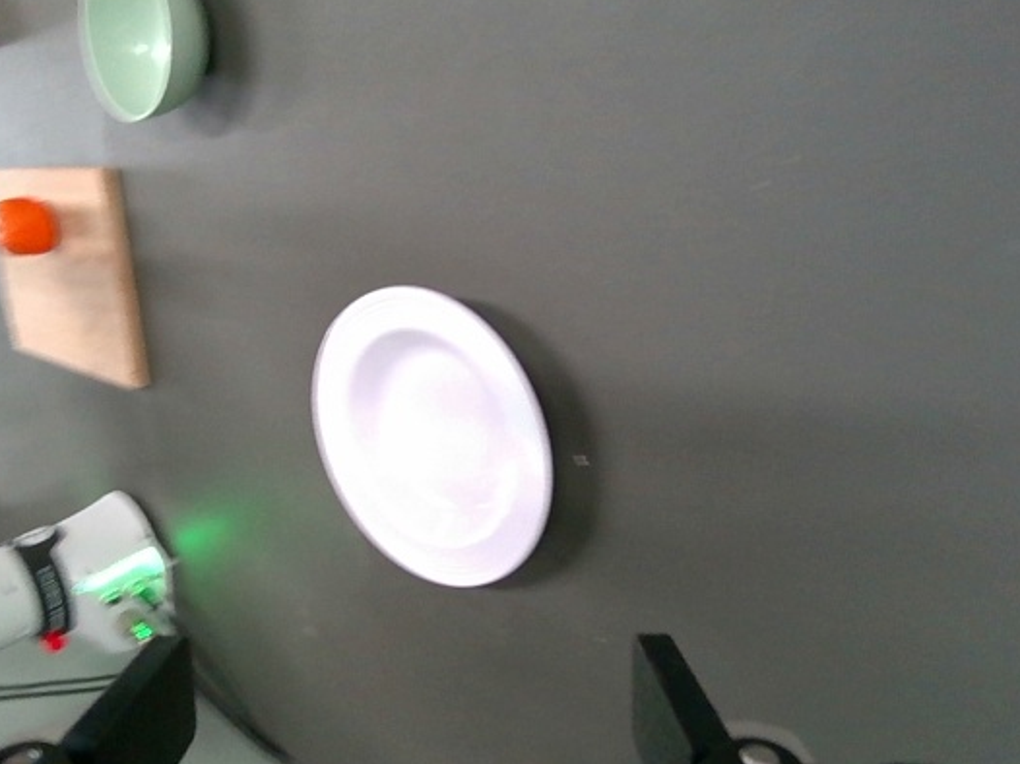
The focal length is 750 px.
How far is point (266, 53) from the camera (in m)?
0.578
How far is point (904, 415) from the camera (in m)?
0.354
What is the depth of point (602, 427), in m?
0.467
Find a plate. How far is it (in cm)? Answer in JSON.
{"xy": [431, 437], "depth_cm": 55.4}
